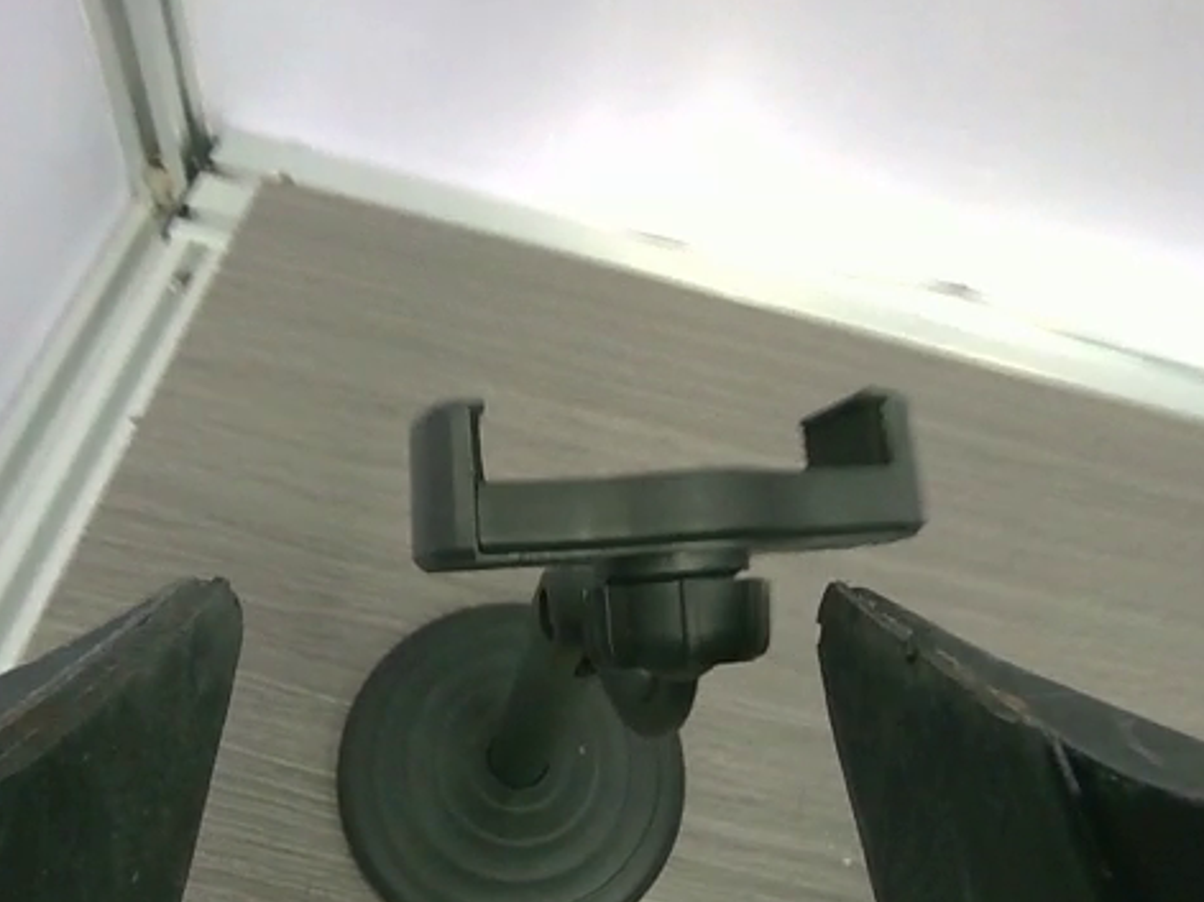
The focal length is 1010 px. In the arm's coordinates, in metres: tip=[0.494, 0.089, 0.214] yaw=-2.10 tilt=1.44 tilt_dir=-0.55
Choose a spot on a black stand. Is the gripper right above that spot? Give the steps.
Black stand: at (512, 762)
Where the gripper would land: (529, 608)
Gap right in the image: about 0.012 m
Gap up in the image: about 0.025 m, after correcting for the viewing angle (in raw pixels, the point is below the landing spot)
Image right, in the arm's axes = (cos(yaw), sin(yaw)) = (cos(-2.10), sin(-2.10)) = (-0.505, -0.863)
Image up, in the arm's axes = (-sin(yaw), cos(yaw)) = (0.863, -0.505)
Move = gap right * image right + gap up * image up = 0.012 * (-0.505, -0.863) + 0.025 * (0.863, -0.505) = (0.016, -0.023) m
Goal = tip + move = (0.494, 0.089) + (0.016, -0.023) = (0.510, 0.066) m
Distance to move = sqrt(0.016^2 + (-0.023)^2) = 0.028 m
Lined up (within 0.02 m)? 0.028 >= 0.02, so no
